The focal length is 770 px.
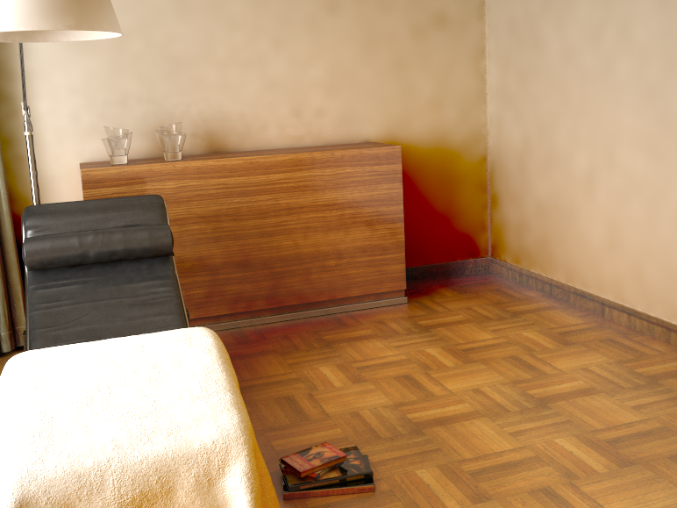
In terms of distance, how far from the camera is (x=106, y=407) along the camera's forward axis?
204cm

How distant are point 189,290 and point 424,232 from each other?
1.59m

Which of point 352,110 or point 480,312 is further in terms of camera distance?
point 352,110

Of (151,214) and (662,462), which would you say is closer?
(662,462)

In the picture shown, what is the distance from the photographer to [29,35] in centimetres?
247

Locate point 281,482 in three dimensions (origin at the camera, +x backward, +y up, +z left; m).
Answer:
(-2.49, -0.72, 0.18)

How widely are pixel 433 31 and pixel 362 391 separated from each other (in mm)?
2445

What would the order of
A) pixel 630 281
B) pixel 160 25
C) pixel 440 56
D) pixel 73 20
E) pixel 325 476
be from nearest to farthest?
pixel 73 20
pixel 325 476
pixel 630 281
pixel 160 25
pixel 440 56

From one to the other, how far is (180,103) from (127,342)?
223 centimetres

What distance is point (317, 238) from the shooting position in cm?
417

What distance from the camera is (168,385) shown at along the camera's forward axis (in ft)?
6.97

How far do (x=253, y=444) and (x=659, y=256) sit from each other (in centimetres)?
232

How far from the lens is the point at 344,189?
13.7 ft

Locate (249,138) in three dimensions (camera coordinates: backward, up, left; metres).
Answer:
(-4.39, 0.66, 0.51)

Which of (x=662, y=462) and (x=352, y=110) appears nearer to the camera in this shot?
(x=662, y=462)

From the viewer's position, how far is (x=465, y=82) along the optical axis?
15.6 ft

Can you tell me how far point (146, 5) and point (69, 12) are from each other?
2.09 metres

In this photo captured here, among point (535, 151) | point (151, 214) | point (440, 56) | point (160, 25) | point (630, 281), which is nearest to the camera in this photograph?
point (151, 214)

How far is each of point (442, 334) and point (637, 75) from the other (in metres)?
1.54

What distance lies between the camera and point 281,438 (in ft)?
9.19

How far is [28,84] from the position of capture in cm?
398

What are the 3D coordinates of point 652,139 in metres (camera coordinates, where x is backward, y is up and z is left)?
(-3.48, 0.52, -1.43)

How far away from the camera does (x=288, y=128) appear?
14.6 feet
